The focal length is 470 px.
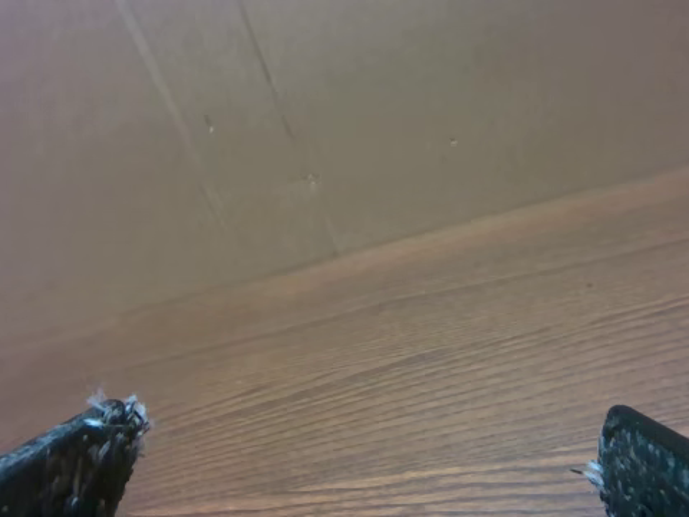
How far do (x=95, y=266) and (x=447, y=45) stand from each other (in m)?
0.605

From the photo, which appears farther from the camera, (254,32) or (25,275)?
(25,275)

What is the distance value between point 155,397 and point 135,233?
0.961 ft

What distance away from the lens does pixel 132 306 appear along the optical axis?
76.7 cm

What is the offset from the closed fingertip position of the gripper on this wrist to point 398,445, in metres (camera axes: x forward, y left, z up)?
(0.231, -0.032, -0.097)

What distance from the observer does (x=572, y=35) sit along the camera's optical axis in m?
0.500

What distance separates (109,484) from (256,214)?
1.936 ft

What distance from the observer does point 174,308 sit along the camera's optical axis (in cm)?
71.3

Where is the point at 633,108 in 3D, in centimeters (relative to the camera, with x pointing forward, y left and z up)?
(52.2, -34.0, 17.7)

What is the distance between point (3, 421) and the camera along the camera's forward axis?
0.585 m

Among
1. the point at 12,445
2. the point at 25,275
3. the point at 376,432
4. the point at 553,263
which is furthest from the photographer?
the point at 25,275

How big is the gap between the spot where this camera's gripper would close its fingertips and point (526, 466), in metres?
0.227

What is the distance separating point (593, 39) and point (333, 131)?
31.7cm

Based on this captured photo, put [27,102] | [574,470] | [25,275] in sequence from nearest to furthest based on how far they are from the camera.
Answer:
[574,470] < [27,102] < [25,275]

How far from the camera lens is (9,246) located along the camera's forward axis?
75.2cm

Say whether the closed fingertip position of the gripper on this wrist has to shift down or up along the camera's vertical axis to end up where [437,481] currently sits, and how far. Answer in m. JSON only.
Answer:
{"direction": "down", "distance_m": 0.106}

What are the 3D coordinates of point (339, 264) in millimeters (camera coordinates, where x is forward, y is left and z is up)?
(636, 6, -9)

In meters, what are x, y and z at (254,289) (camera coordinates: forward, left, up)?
(0.670, 0.126, -0.044)

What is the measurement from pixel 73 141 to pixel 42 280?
254mm

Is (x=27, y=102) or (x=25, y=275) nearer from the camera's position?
(x=27, y=102)

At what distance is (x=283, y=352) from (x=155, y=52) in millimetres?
400

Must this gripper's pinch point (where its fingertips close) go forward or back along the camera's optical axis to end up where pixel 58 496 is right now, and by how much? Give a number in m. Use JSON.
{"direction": "back", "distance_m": 0.023}

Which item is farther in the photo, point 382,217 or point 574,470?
point 382,217

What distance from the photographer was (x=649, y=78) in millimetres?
506

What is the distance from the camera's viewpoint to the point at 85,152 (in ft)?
2.165

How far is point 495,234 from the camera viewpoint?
0.549 m

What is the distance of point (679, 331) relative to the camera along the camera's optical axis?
12.52 inches
